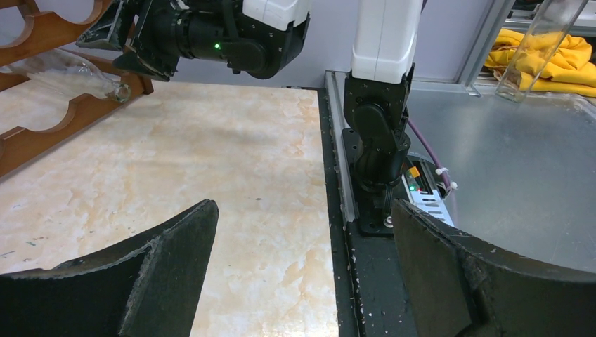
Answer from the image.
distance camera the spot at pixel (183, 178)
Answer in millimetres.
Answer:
391 millimetres
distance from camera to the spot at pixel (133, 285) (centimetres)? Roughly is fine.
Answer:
8 centimetres
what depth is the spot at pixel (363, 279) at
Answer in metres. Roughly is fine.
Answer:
0.30 metres
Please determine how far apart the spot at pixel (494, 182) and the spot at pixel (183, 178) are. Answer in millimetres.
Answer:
428 millimetres
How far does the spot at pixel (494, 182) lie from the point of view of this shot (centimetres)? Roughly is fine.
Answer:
43 centimetres
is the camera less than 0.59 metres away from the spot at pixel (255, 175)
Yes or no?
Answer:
yes
